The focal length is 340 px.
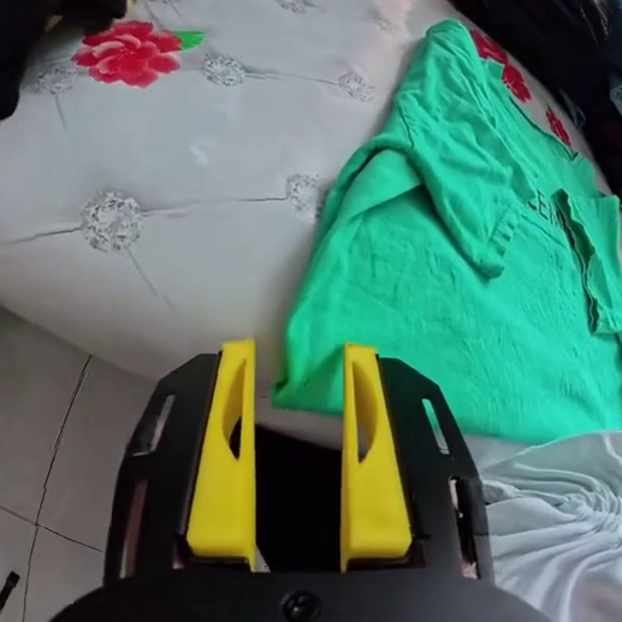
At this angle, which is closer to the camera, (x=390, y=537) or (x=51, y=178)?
(x=390, y=537)

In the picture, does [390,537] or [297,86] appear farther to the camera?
[297,86]

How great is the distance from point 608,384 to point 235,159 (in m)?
0.682

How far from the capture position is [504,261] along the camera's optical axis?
358 mm

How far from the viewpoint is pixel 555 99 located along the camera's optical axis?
62.9 centimetres

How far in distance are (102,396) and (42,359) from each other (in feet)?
0.843

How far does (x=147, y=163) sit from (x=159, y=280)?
0.091m

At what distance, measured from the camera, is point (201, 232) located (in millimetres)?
230

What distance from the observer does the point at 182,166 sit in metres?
0.232

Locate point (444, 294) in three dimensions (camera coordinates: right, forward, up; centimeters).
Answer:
(12.3, 30.0, 1.7)

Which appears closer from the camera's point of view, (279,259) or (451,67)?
(279,259)

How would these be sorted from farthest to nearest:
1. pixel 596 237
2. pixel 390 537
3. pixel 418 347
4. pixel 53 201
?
pixel 596 237
pixel 418 347
pixel 53 201
pixel 390 537

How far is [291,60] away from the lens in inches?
11.82

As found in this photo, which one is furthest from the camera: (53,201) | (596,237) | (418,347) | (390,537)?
(596,237)

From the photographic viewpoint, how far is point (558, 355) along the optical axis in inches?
14.85

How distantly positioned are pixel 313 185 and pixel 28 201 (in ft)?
0.725

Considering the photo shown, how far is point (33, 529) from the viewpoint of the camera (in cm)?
79.0

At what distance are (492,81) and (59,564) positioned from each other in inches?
72.02

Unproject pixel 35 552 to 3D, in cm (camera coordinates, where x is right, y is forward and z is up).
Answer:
(-101.4, 76.6, -84.7)

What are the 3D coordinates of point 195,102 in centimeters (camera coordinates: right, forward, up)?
(-9.5, 24.7, 17.6)

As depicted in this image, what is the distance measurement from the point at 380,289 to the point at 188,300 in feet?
0.489

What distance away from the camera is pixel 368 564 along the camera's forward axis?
0.187 ft

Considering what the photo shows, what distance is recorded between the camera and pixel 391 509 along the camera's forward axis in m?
0.065
